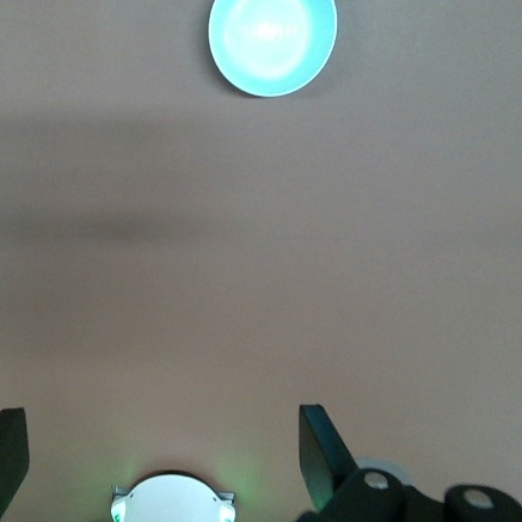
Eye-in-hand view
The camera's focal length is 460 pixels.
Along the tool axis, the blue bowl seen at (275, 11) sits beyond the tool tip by 33 cm.
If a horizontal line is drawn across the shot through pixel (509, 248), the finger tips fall below it.
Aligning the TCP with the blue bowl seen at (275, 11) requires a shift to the right.
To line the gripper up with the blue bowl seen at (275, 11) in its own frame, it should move 10 cm right and 26 cm up.
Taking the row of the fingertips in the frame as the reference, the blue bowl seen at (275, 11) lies above it.
